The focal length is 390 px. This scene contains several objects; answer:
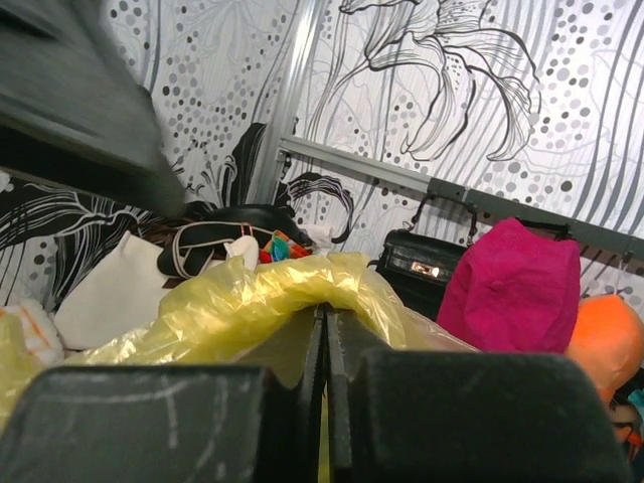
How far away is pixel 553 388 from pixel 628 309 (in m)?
0.609

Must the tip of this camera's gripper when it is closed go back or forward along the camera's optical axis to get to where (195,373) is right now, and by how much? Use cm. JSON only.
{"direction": "back", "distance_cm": 11.5}

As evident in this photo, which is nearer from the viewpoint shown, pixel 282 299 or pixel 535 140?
pixel 282 299

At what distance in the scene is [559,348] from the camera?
0.498m

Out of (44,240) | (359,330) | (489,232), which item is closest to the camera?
(359,330)

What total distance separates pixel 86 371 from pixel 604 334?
608 mm

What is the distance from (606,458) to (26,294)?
0.744 m

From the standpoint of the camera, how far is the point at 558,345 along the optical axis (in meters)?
0.495

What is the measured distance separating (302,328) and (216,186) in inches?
30.25

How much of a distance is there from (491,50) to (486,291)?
15.94 inches

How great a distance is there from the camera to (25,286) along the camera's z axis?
59.0 centimetres

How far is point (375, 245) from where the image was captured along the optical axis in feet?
2.528

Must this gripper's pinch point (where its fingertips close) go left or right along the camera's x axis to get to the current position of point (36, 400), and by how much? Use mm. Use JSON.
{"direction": "left", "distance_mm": 25}

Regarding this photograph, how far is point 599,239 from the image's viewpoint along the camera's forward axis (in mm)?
538

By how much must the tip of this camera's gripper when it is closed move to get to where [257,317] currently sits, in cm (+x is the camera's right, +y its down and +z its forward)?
(-2.1, 0.4, -2.5)

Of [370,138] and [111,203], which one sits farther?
[370,138]

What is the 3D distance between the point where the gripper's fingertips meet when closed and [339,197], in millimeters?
673

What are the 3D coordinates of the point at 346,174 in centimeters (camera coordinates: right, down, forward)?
(4.7, -14.8, 79.8)

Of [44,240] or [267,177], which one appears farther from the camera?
[267,177]

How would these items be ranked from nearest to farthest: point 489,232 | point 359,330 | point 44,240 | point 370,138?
point 359,330
point 489,232
point 44,240
point 370,138

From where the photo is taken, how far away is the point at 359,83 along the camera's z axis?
2.515 ft

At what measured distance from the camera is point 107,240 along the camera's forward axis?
2.199 feet

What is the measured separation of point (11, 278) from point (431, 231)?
0.672m

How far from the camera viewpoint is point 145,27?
1.913 ft

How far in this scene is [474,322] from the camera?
51.2cm

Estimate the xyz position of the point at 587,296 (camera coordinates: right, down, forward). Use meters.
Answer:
(0.392, 0.073, 0.574)

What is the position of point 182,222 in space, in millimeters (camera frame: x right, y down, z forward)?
(-275, -47, 761)
